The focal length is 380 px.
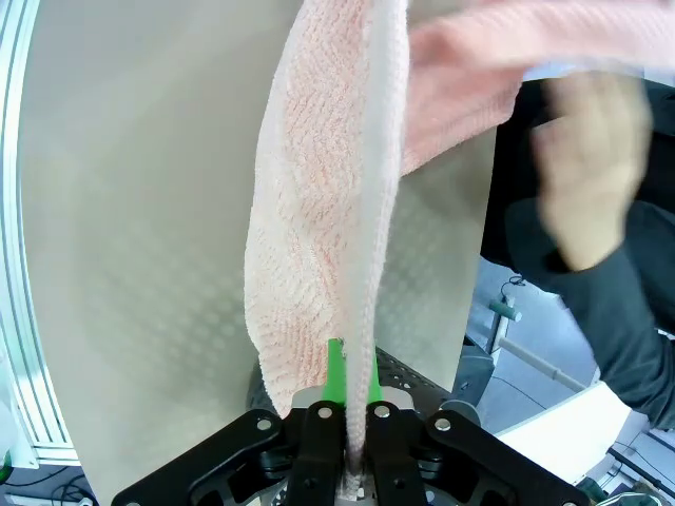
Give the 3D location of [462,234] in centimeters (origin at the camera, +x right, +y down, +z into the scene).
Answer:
(17.7, -3.6, 52.7)

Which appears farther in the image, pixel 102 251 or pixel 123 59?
pixel 102 251

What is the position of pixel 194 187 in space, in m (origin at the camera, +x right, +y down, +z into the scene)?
(-0.149, -0.075, 0.372)

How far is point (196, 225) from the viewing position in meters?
0.38

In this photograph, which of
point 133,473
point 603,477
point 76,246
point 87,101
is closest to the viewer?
point 87,101

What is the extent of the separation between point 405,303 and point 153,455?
0.41m

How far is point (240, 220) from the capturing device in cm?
40.1

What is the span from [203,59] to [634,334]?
53.7 centimetres

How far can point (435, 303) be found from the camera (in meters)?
0.54

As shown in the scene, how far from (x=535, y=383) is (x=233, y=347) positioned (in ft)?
5.88

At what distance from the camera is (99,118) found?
0.31 meters

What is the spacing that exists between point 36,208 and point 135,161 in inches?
4.81

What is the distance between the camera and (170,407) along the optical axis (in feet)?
1.39

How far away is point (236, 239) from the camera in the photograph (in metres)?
0.40

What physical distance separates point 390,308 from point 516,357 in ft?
5.63

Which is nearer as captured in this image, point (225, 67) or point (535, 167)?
point (225, 67)

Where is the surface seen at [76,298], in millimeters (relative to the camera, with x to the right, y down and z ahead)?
(-285, 43, 347)

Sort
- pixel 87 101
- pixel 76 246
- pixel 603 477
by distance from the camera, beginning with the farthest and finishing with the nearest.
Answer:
pixel 603 477, pixel 76 246, pixel 87 101

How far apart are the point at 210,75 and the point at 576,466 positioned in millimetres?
1594

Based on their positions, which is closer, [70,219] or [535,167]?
[70,219]

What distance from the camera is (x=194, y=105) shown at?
34.9 cm

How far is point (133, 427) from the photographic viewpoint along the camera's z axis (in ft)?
1.34

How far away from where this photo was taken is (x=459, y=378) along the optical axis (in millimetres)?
1326
